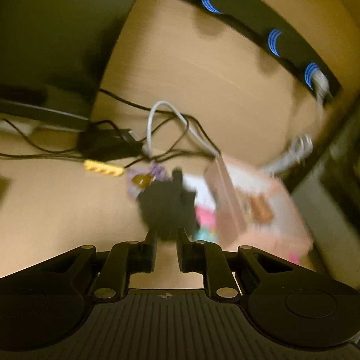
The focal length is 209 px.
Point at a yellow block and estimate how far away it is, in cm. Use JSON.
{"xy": [102, 168], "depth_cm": 31.8}
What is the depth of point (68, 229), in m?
0.23
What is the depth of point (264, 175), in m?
0.45
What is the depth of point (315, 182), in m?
0.45
